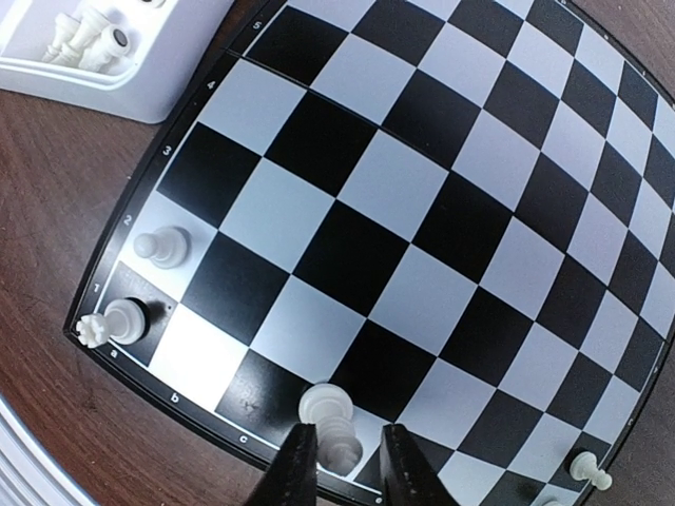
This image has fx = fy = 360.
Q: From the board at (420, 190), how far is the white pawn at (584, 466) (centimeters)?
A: Looks like 15.8cm.
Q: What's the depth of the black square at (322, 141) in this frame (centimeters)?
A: About 12.8cm from the camera.
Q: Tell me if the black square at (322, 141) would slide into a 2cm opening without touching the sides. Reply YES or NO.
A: NO.
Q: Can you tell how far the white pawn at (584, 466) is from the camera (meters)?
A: The camera is 0.126m from the white pawn at (584, 466).
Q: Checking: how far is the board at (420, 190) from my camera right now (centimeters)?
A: 13.0cm.
